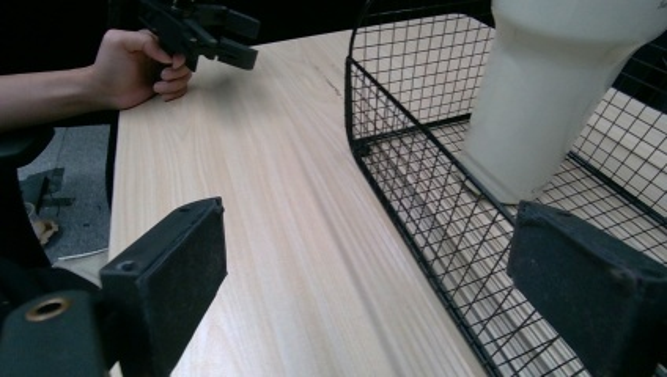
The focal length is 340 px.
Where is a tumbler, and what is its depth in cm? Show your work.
Location: (551, 95)
Opposite edges: (495, 33), (594, 109)
Size in the image = √((594 - 495)² + (109 - 33)²) = 125 px
Physical size ≈ 8.2 cm
Depth = focal length × physical size / size in the image = 340 × 8.2 / 125 = 22.3 cm
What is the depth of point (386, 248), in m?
0.270
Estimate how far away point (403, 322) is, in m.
0.227
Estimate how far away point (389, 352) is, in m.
0.213
